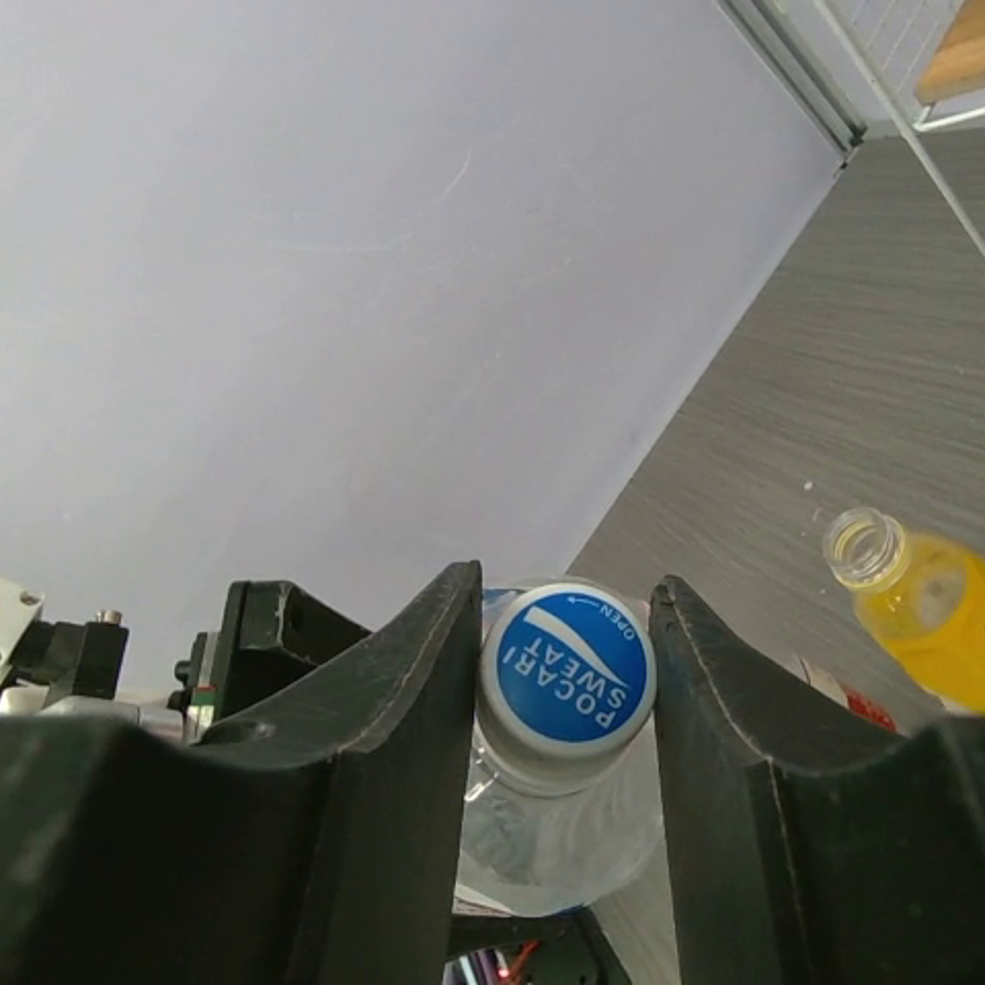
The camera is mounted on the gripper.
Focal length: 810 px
> Measured horizontally, which is nearer the right border of the photo: the white cap at (565, 702) or the yellow juice bottle at (967, 631)?
the yellow juice bottle
> If this photo were cropped to just its left half, would most of the yellow juice bottle at (967, 631) survive the crop?
no
> If the white cap at (565, 702) and the yellow juice bottle at (967, 631) swapped places, would the white cap at (565, 702) end up closer to the camera than it is now?
no
